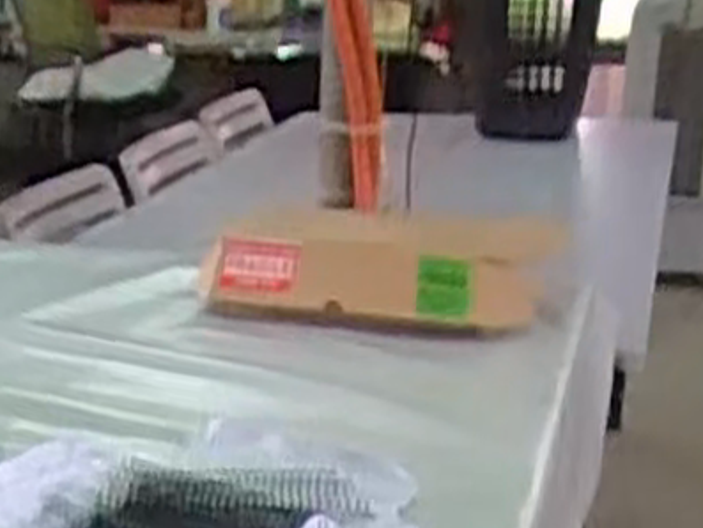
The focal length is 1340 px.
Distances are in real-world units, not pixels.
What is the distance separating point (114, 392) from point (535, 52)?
140.0cm

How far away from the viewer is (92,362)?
3.631ft

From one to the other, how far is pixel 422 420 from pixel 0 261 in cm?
61.4

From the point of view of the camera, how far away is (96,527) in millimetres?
819

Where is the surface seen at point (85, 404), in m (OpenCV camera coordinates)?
(-0.209, 0.110, 1.040)

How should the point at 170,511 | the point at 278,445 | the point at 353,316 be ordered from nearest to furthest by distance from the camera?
the point at 170,511
the point at 278,445
the point at 353,316

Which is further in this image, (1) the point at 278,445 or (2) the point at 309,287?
(2) the point at 309,287

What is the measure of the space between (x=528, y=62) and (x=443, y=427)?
1371mm

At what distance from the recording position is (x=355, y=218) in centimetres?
128.3

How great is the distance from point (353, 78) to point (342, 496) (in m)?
1.03

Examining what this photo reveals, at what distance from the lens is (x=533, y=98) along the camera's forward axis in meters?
2.40

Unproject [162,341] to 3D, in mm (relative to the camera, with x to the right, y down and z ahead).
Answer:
(-163, 66, 1152)

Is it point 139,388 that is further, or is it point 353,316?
point 353,316

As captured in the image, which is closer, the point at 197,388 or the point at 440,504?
the point at 440,504

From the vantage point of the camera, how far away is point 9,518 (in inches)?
30.74

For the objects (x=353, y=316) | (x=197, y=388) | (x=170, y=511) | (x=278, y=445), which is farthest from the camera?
(x=353, y=316)

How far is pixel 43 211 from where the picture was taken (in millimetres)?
2060

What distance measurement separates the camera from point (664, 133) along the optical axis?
2338mm

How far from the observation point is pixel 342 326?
1200 mm

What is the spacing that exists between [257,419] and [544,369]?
323 millimetres

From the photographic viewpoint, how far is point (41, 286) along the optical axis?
142.2 cm

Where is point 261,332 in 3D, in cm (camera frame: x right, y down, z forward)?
(-8.0, 6.0, 119.2)

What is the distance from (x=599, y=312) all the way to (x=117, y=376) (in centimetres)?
50.0
